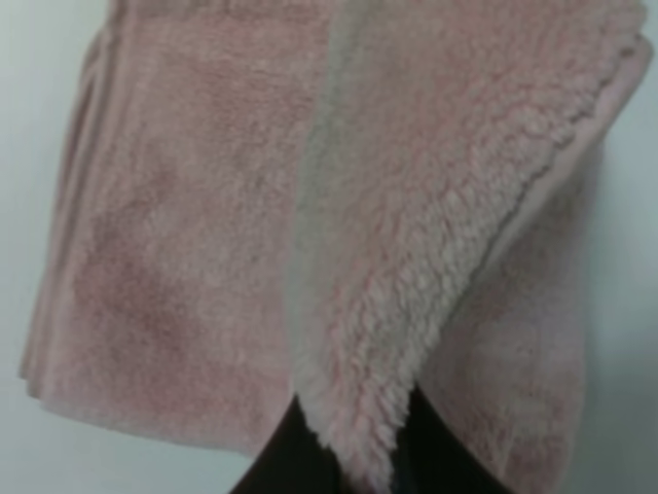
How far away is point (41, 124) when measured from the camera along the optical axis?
22.2cm

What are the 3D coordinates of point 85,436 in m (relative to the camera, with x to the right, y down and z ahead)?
(-0.094, 0.072, 0.243)

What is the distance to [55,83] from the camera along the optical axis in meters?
0.22

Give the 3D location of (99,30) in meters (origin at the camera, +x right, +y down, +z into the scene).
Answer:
(-0.080, -0.075, 0.218)

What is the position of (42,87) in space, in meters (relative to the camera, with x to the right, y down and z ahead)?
(-0.100, -0.056, 0.220)

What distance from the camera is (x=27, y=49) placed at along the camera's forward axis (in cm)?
21.8

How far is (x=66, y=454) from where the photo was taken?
244 mm

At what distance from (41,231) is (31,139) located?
3.2cm

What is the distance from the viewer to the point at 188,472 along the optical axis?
246mm

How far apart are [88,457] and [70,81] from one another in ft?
0.46

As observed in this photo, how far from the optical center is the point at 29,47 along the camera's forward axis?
21.8cm

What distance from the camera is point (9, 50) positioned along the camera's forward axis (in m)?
0.22

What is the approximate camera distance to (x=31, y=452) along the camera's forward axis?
24.3 cm

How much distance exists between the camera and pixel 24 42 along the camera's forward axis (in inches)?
8.57

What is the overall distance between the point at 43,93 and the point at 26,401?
0.374ft
